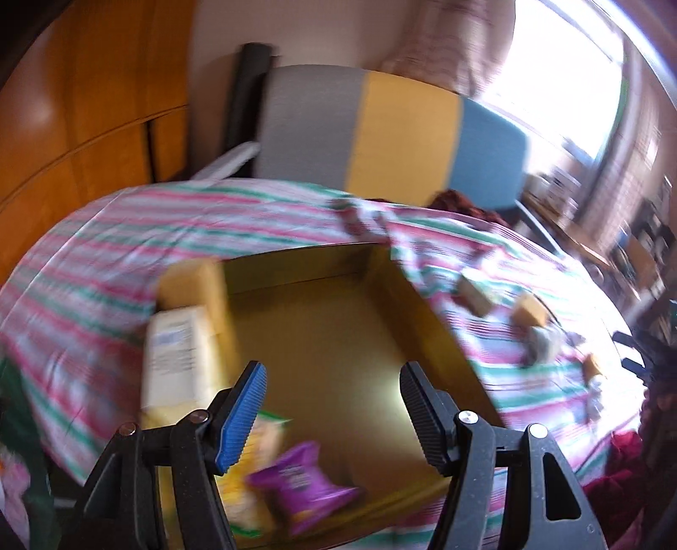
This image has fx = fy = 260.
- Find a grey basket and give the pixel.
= Not in this picture
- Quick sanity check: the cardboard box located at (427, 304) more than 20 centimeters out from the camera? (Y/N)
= Y
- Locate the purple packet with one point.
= (301, 482)
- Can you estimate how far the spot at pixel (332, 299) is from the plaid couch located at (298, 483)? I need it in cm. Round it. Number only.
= Not visible
